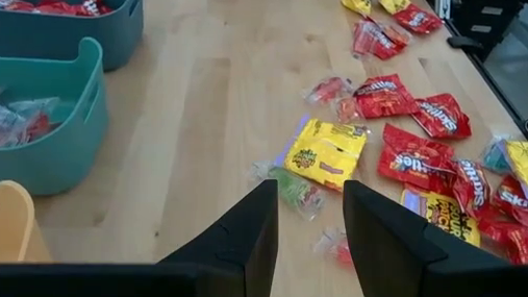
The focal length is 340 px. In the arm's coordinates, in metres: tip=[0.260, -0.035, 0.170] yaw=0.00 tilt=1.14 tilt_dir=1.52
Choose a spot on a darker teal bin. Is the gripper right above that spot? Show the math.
Darker teal bin: at (5, 33)
Where the gripper would land: below the image
Gap right in the image: about -0.296 m
Gap up in the image: about 0.258 m
Image right, in the arm's axes = (cos(yaw), sin(yaw)) = (cos(0.00), sin(0.00)) = (1.000, 0.000)
Image up, in the arm's axes = (-sin(yaw), cos(yaw)) = (0.000, 1.000)
Move = gap right * image right + gap up * image up = -0.296 * (1.000, 0.000) + 0.258 * (0.000, 1.000) = (-0.296, 0.258) m
Target = tip + move = (0.260, -0.035) + (-0.296, 0.258) = (-0.036, 0.223) m
Distance to move = sqrt((-0.296)^2 + 0.258^2) = 0.393 m
Lined up (within 0.02 m)? 0.393 >= 0.02, so no
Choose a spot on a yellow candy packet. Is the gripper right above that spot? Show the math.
Yellow candy packet: at (320, 157)
Where the gripper would land: below the image
Gap right in the image: about 0.040 m
Gap up in the image: about 0.161 m
Image right, in the arm's axes = (cos(yaw), sin(yaw)) = (cos(0.00), sin(0.00)) = (1.000, 0.000)
Image up, in the arm's axes = (-sin(yaw), cos(yaw)) = (0.000, 1.000)
Move = gap right * image right + gap up * image up = 0.040 * (1.000, 0.000) + 0.161 * (0.000, 1.000) = (0.040, 0.161) m
Target = tip + move = (0.260, -0.035) + (0.040, 0.161) = (0.300, 0.126) m
Distance to move = sqrt(0.040^2 + 0.161^2) = 0.166 m
Lined up (within 0.02 m)? 0.166 >= 0.02, so no
